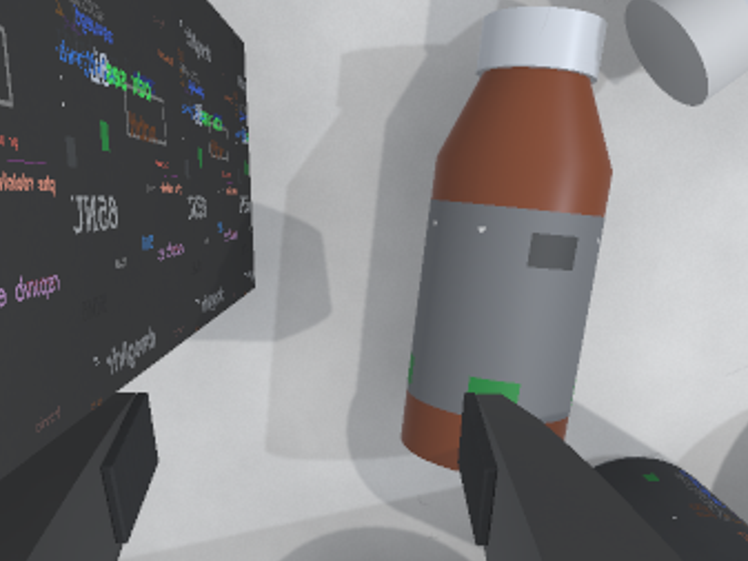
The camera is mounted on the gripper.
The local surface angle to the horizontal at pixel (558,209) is 15°.
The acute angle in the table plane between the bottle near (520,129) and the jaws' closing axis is 84°.
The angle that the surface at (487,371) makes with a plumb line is 77°.
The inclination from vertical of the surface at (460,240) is 46°.
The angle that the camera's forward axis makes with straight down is 7°.
